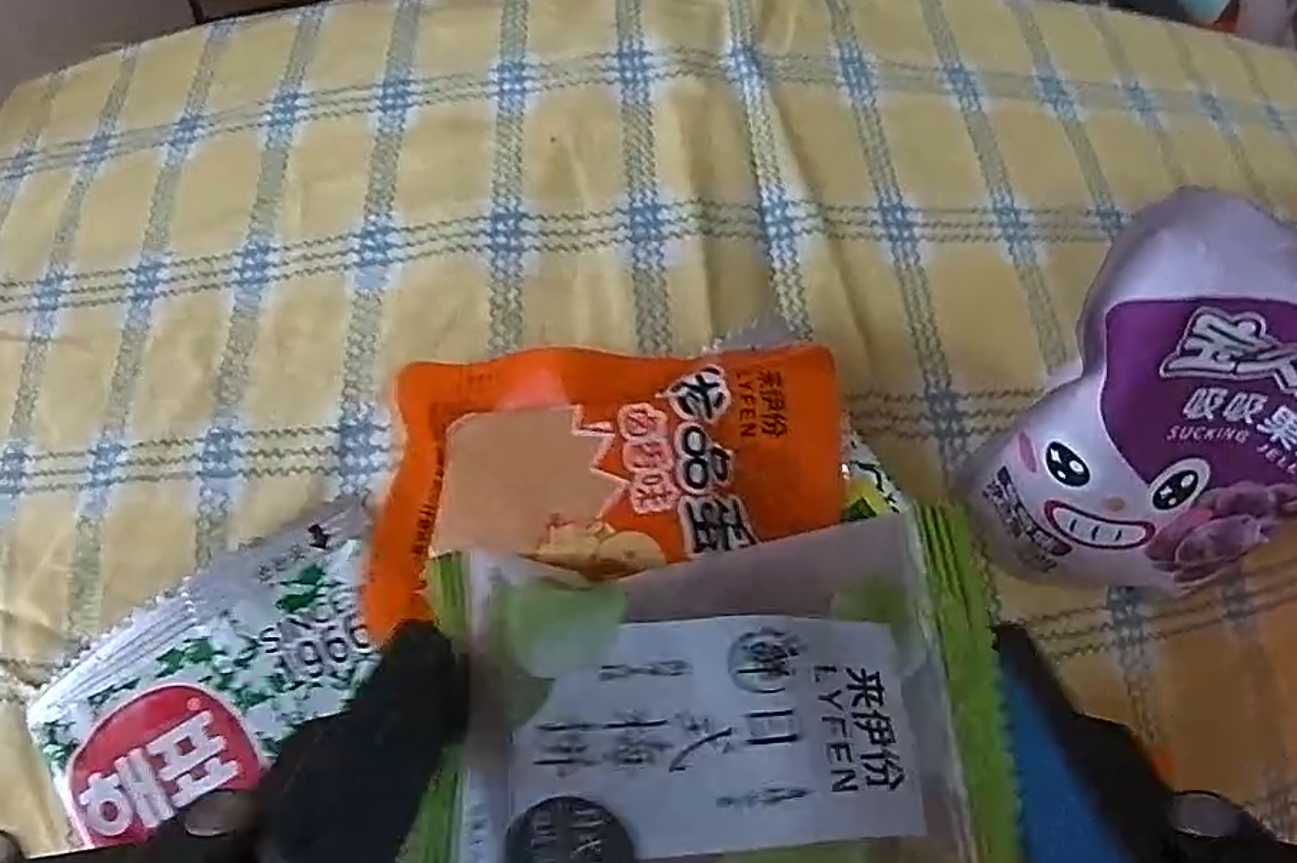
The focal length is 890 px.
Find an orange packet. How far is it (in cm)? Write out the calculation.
Pixel: (601, 463)
Edges: (383, 505), (838, 391)
Span in the image = sqrt((838 - 383)**2 + (505 - 391)**2) = 469 px
Physical span ~ 7.9 cm
Distance from the camera = focal length * physical span / span in the image = 890 * 7.9 / 469 = 15.0 cm
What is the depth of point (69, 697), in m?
0.122
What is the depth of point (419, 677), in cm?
9.7
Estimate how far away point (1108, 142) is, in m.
0.212
